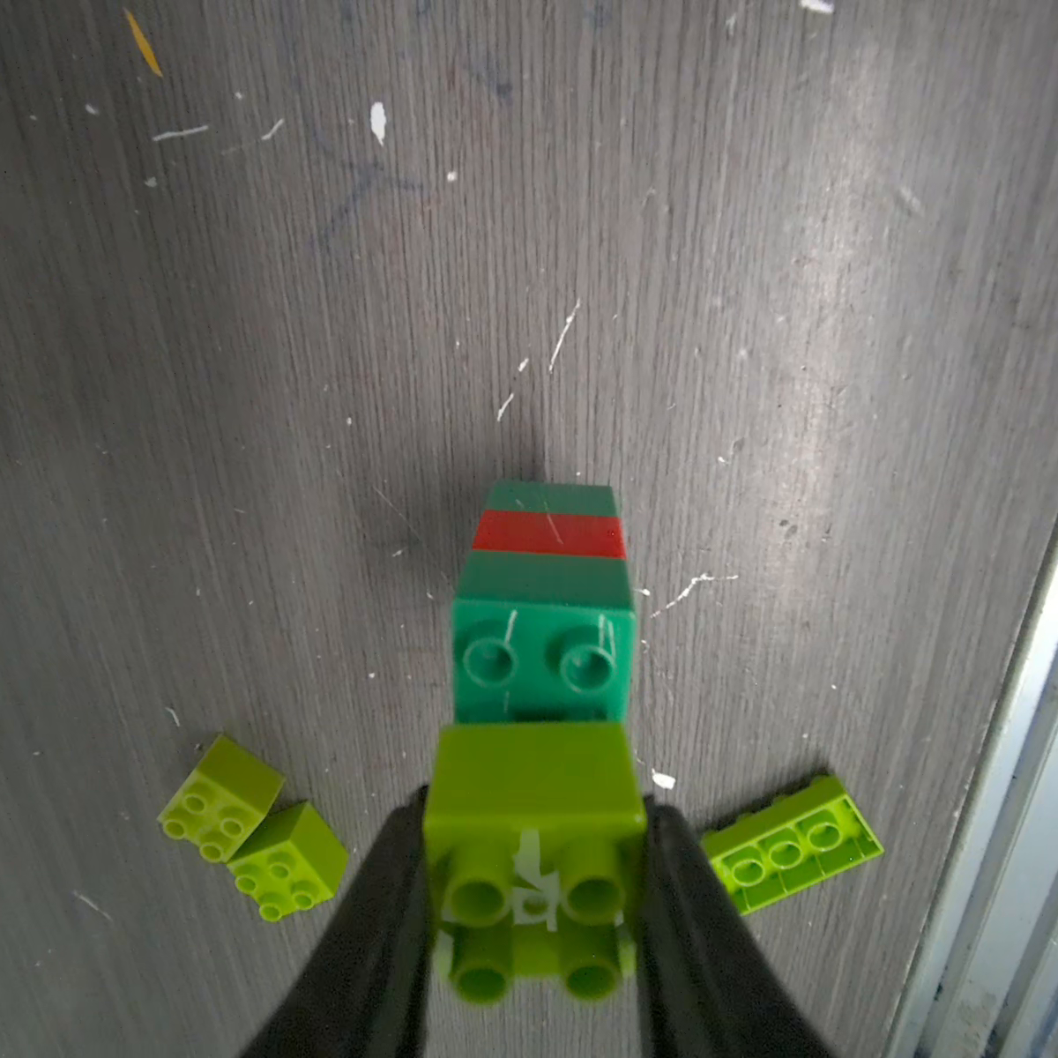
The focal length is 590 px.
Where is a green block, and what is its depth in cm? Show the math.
Location: (217, 809)
Opposite edges: (188, 777), (255, 828)
Apparent span = sqrt((255 - 188)^2 + (828 - 777)^2) = 84 px
Actual span ≈ 3.1 cm
Depth = focal length * actual span / apparent span = 590 * 3.1 / 84 = 21.8 cm
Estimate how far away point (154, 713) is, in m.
0.235
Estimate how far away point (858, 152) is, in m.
0.159
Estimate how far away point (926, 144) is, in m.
0.157
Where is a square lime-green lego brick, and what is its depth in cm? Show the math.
Location: (287, 865)
Opposite edges: (260, 829), (320, 902)
Apparent span = sqrt((320 - 260)^2 + (902 - 829)^2) = 94 px
Actual span ≈ 3.6 cm
Depth = focal length * actual span / apparent span = 590 * 3.6 / 94 = 22.6 cm
